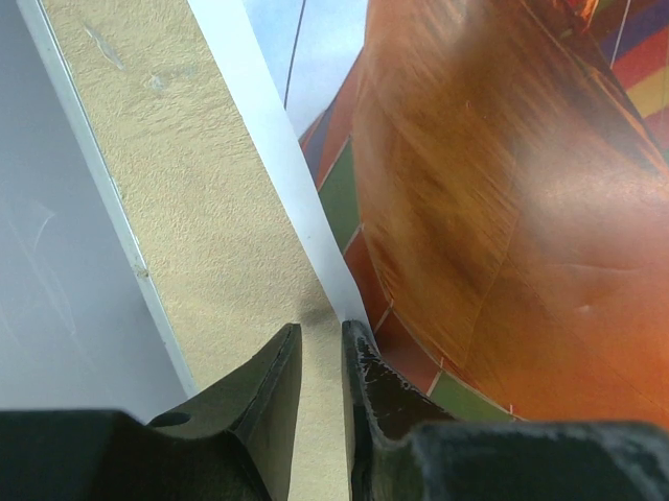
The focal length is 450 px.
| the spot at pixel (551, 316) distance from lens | 0.121 meters. |
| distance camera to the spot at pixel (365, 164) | 0.118 meters. |
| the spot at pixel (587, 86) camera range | 0.093 meters. |
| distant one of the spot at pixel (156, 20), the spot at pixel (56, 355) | The spot at pixel (56, 355). |
